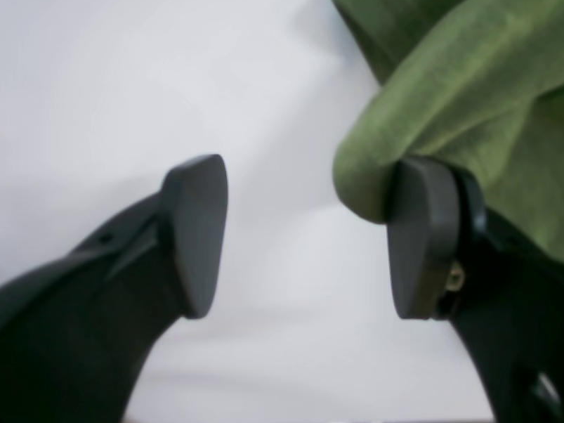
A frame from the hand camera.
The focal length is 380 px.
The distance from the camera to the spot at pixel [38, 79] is 209 mm.
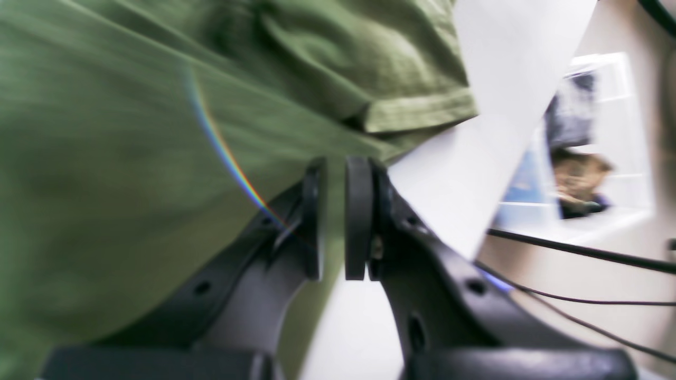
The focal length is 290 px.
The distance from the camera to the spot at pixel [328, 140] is 144 mm.
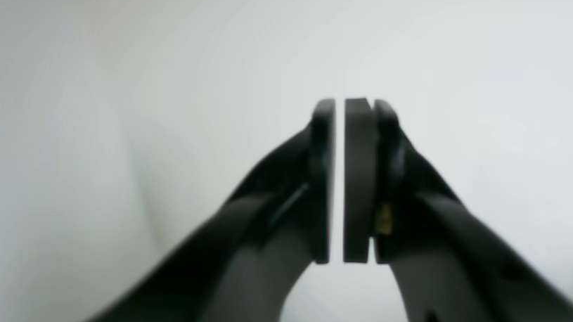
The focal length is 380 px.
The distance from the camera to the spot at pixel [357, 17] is 285 mm.
